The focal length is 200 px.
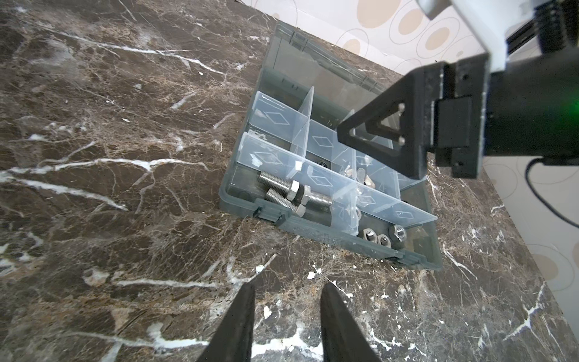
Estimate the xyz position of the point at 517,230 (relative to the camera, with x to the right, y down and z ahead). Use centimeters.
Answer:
(63.0, 12.7, 55.4)

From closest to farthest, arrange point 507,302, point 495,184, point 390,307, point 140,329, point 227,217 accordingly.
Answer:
point 140,329, point 227,217, point 390,307, point 507,302, point 495,184

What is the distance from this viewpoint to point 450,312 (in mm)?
306

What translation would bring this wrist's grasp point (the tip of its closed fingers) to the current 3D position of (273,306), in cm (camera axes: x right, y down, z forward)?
(-1.3, 7.2, 11.8)

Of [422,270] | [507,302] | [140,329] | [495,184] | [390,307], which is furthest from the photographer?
[495,184]

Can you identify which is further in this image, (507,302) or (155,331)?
(507,302)

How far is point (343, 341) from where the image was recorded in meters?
0.063

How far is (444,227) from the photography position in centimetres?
38.7

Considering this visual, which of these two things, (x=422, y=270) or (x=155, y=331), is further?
(x=422, y=270)

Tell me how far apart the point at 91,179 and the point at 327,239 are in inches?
9.76

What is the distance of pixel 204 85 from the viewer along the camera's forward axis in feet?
0.954

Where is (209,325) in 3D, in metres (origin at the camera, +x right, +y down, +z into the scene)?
(-0.070, 0.123, 0.184)

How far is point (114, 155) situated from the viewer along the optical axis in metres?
0.208

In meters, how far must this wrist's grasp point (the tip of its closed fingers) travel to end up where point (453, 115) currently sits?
0.135

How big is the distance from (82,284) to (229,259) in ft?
0.374

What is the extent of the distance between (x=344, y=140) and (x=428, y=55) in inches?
25.63

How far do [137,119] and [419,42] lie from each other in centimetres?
71.1

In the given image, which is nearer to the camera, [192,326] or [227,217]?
[192,326]

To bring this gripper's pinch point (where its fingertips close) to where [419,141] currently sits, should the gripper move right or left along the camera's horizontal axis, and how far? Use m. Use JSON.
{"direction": "right", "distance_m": 0.088}

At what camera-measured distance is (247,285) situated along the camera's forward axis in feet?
0.297

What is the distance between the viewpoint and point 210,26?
1.138 ft

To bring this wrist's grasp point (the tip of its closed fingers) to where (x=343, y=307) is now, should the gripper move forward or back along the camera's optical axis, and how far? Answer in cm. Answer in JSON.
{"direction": "back", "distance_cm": 1.7}

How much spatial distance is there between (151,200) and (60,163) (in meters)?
0.082

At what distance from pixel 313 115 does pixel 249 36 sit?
194 mm

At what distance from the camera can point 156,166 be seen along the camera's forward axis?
220 mm

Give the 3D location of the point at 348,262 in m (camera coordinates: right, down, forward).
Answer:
(0.080, 0.101, 0.269)

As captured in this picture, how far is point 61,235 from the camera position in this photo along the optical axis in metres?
0.168
